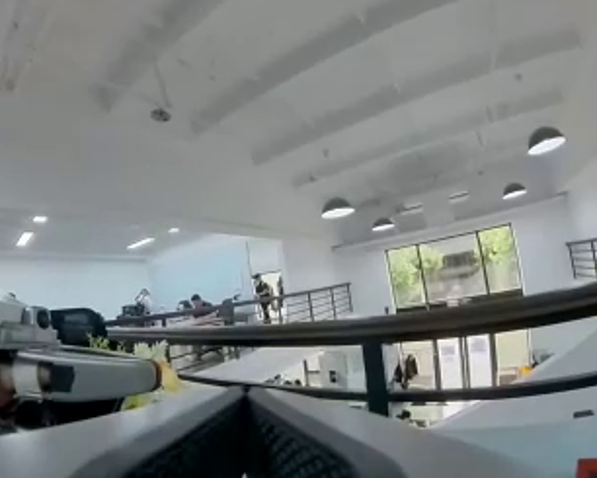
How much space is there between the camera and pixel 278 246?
20.610ft

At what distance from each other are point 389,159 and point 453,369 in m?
5.369

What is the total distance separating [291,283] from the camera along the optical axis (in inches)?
245.87

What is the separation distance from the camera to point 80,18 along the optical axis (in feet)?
6.113

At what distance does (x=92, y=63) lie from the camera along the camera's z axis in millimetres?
2395

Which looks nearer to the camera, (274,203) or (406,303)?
(274,203)

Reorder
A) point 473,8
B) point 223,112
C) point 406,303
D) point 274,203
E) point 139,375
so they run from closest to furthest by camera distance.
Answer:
point 139,375 → point 473,8 → point 223,112 → point 274,203 → point 406,303

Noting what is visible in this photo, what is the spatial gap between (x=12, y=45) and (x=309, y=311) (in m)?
6.325

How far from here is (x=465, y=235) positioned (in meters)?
6.782

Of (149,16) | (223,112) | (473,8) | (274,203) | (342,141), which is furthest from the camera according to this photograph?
(274,203)

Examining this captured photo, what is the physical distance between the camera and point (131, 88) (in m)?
2.843

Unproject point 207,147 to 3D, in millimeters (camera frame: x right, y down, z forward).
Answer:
(-1524, -1592, 4757)

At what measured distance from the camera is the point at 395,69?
3675 mm

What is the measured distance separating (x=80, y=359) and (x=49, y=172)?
4.433m

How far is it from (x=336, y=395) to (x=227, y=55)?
3486 millimetres

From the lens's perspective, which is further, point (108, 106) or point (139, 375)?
point (108, 106)

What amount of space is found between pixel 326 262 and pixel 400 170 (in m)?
2.530

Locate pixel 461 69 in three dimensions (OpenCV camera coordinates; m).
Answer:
(2.374, -2.381, 3.707)

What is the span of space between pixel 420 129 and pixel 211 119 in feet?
11.578

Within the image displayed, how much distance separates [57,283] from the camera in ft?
16.637

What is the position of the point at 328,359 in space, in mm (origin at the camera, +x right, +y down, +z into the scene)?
(679, 2527, 5952)

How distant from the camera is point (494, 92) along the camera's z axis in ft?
13.272
